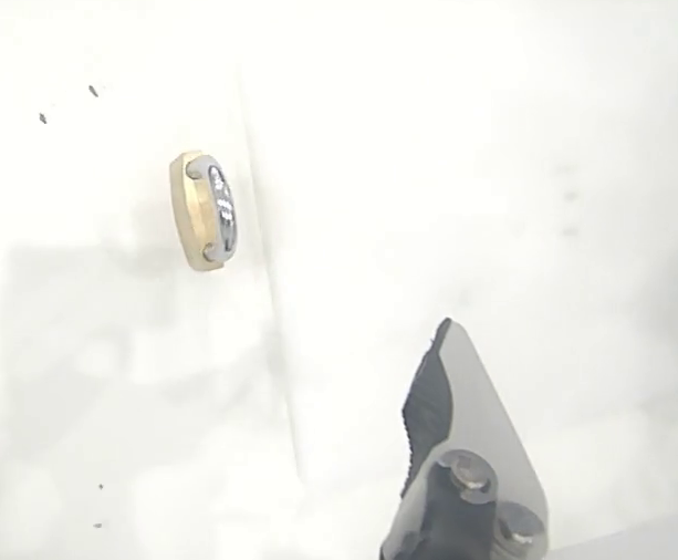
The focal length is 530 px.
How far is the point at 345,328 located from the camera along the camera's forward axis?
0.254m

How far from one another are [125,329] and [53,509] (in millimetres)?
85

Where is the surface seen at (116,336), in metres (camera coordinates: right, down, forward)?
(-0.092, 0.024, 0.209)

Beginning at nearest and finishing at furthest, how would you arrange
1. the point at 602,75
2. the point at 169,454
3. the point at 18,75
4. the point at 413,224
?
the point at 18,75
the point at 169,454
the point at 413,224
the point at 602,75

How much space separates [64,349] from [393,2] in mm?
212

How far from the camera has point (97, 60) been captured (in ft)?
0.659

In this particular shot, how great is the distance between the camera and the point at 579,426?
0.314 m

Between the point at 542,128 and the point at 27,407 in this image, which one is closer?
the point at 27,407

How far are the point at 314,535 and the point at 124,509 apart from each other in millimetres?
93

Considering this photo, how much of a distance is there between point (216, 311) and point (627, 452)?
246mm

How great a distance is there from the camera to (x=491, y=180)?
0.282m

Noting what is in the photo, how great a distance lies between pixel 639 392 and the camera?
33.0 cm

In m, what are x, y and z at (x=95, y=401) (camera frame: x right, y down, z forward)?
(-0.101, 0.051, 0.206)

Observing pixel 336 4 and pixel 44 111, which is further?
pixel 336 4

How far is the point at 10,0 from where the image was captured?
0.184 meters

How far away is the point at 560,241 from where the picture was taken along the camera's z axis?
11.81 inches

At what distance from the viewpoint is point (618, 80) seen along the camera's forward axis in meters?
0.310

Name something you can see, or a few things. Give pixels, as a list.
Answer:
- padlock (201, 211)
